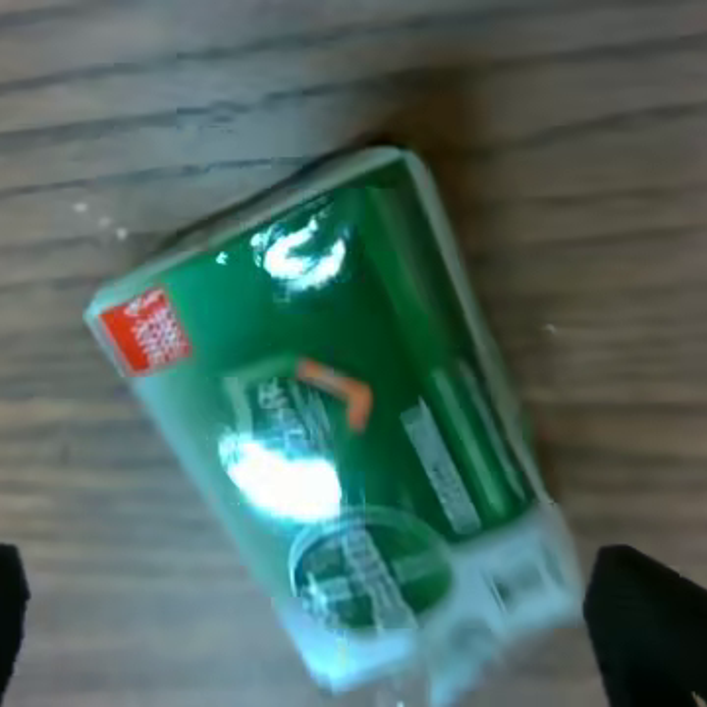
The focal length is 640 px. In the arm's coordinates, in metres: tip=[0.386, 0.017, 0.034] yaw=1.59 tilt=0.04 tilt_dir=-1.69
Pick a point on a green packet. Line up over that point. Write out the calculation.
Green packet: at (334, 433)
Going straight down, the gripper lands at: (299, 535)
Error right in the picture ≈ 0.005 m
Error up in the picture ≈ 0.020 m
Picture right, in the arm's axes = (cos(yaw), sin(yaw)) = (cos(1.59), sin(1.59)) = (-0.019, 1.000)
Picture up, in the arm's axes = (-sin(yaw), cos(yaw)) = (-1.000, -0.019)
Move = error right × picture right + error up × picture up = 0.005 × (-0.019, 1.000) + 0.020 × (-1.000, -0.019) = (-0.020, 0.005) m
Goal = tip + move = (0.386, 0.017) + (-0.020, 0.005) = (0.366, 0.022) m
Distance to move = √((-0.020)² + 0.005²) = 0.021 m
Lined up before moving (within 0.02 m)? 0.021 ≥ 0.02, so no
